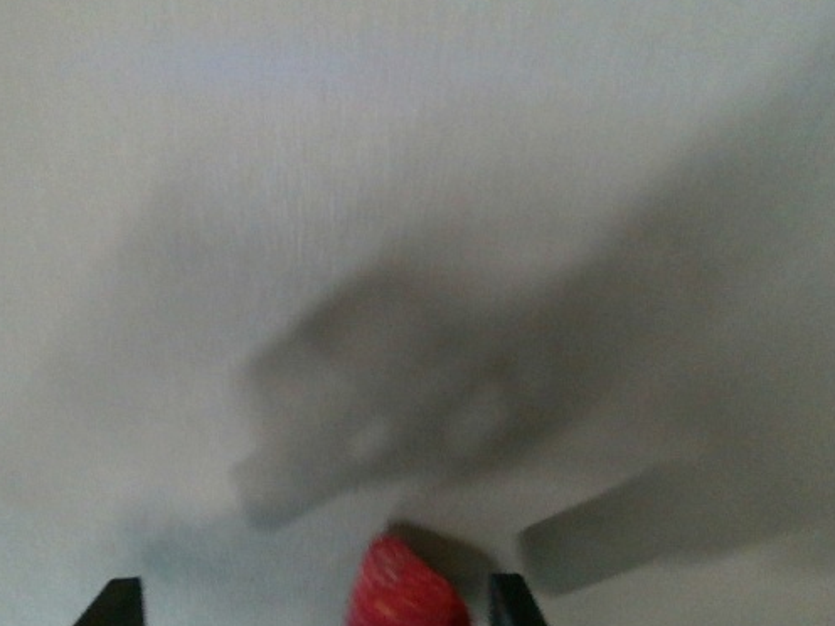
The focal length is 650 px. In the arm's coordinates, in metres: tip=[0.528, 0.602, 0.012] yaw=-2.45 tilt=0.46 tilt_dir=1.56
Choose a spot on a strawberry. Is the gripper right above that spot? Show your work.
Strawberry: pixel (409, 618)
Where the gripper would land: (340, 543)
Error right in the picture ≈ 0.025 m
Error up in the picture ≈ 0.004 m
Picture right, in the arm's axes = (cos(yaw), sin(yaw)) = (cos(-2.45), sin(-2.45)) = (-0.770, -0.638)
Picture up, in the arm's axes = (-sin(yaw), cos(yaw)) = (0.638, -0.770)
Move = error right × picture right + error up × picture up = 0.025 × (-0.770, -0.638) + 0.004 × (0.638, -0.770) = (-0.017, -0.019) m
New position = tip + move = (0.528, 0.602) + (-0.017, -0.019) = (0.511, 0.583) m
Distance to move = √((-0.017)² + (-0.019)²) = 0.025 m
Lined up (within 0.02 m)? 0.025 ≥ 0.02, so no
